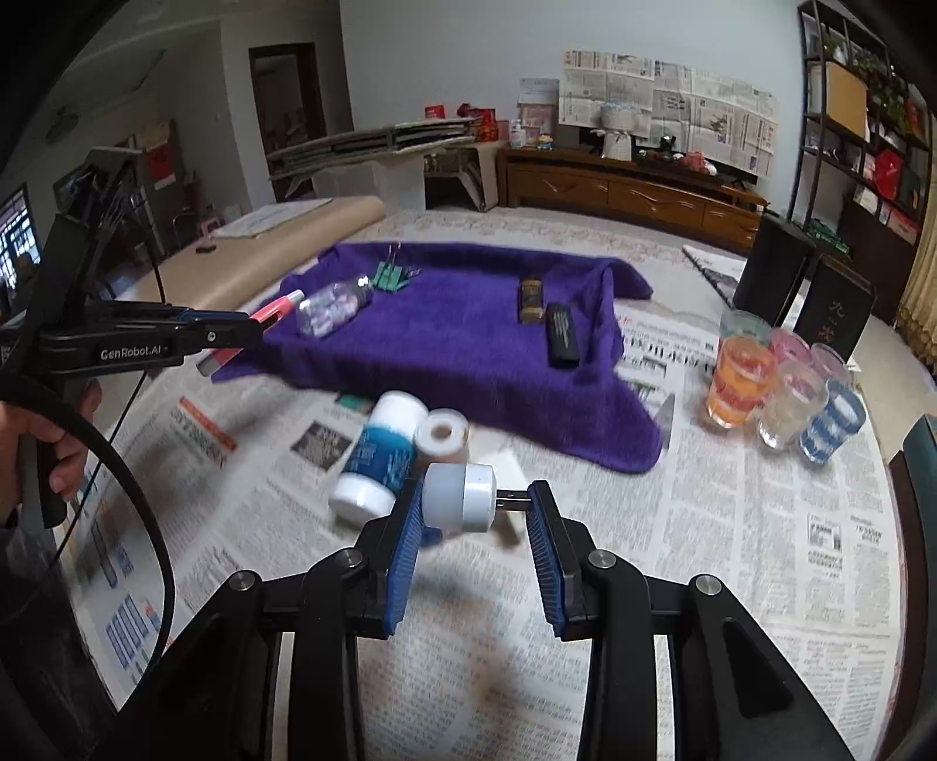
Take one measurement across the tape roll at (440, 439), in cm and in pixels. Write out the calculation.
Physical span: about 3.0 cm
Edges: (414, 441), (469, 433)
Apparent span = sqrt((469 - 414)^2 + (441 - 433)^2) = 56 px
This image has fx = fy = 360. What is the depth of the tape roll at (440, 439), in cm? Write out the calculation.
Depth = focal length * physical span / apparent span = 360 * 3.0 / 56 = 19.3 cm
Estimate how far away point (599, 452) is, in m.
0.21
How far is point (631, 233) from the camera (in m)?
1.64
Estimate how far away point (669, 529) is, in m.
0.17
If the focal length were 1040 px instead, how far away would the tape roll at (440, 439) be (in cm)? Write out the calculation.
Depth = focal length * physical span / apparent span = 1040 * 3.0 / 56 = 55.7 cm
